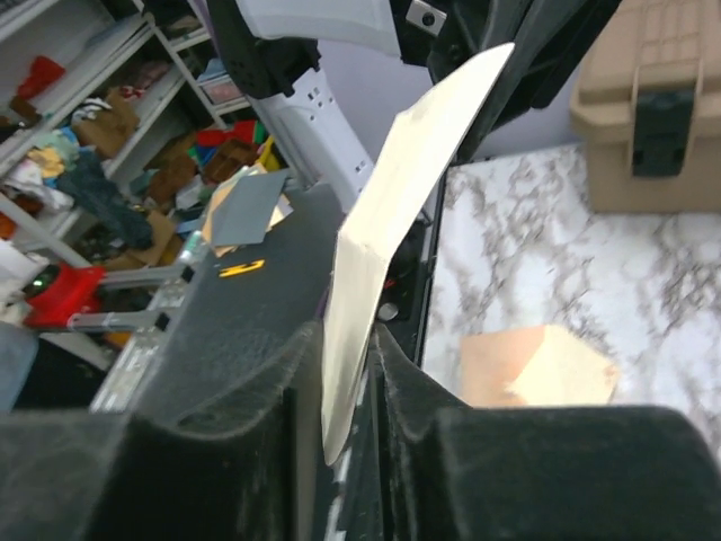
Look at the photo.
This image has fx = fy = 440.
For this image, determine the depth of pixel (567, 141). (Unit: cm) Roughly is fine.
78 cm.

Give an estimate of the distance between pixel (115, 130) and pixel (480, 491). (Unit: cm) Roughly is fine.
251 cm.

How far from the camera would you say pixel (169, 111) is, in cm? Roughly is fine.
287 cm.

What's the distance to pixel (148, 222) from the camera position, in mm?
2089 mm.

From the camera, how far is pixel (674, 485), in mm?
30 mm.

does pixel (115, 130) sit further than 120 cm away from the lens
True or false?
True.

